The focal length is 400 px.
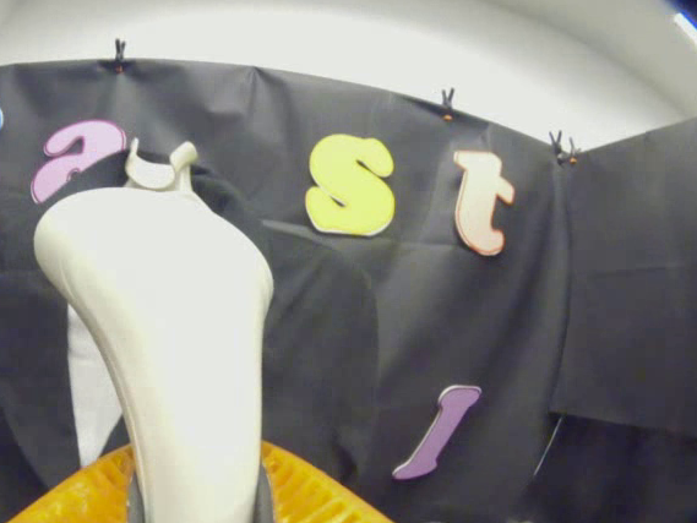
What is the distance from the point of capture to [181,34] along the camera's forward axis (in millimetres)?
744

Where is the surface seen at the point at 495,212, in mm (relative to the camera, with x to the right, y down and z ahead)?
(347, -130, 881)

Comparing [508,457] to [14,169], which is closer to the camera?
[14,169]

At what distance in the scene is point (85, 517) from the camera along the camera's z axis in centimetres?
6.3

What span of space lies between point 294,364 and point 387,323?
512 mm

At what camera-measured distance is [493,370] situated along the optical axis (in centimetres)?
86.2

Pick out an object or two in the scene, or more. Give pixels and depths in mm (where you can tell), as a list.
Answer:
- pale hanger (162,168)
- dark jacket (23,390): 195 mm
- steamer (170,353): 99 mm

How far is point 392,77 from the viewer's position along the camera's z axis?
2.864 ft

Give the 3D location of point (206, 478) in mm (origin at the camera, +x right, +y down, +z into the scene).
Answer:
(-33, 66, 87)

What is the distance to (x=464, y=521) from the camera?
2.677 ft

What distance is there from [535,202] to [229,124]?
757mm

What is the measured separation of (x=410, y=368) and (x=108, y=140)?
0.80 m

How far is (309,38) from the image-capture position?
0.83 metres

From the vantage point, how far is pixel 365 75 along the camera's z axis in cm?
85.0

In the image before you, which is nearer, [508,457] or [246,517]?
[246,517]

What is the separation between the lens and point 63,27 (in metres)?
0.69

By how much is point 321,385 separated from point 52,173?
2.420 feet

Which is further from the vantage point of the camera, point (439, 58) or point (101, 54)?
point (439, 58)
